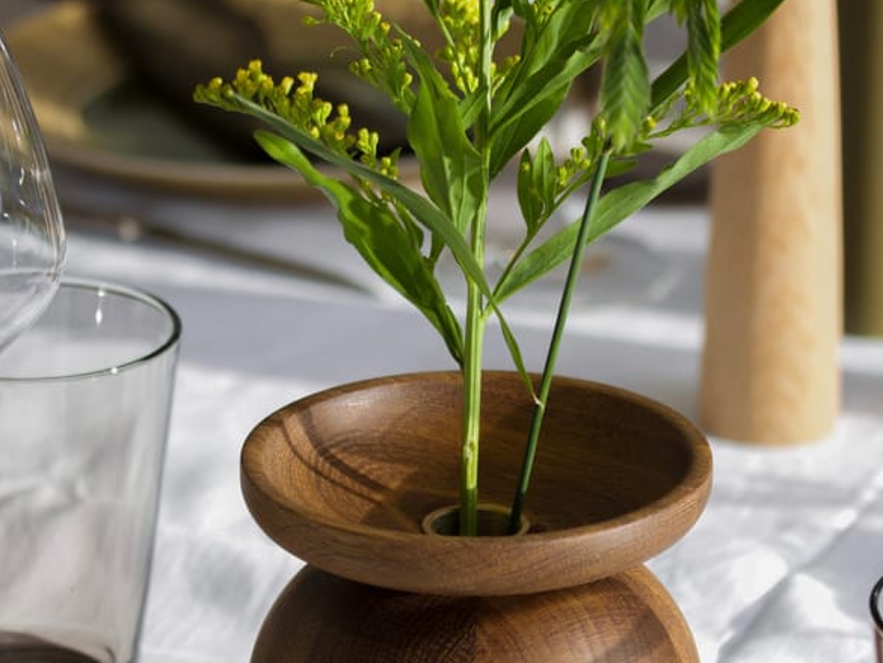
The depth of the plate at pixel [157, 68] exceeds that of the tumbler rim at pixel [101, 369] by 16.9 inches.
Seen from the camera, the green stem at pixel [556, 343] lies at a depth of 29.2 inches.
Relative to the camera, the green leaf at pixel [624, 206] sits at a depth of 29.3 inches.
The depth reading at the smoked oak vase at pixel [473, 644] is 28.9 inches.
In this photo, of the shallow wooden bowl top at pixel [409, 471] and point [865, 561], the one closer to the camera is the shallow wooden bowl top at pixel [409, 471].
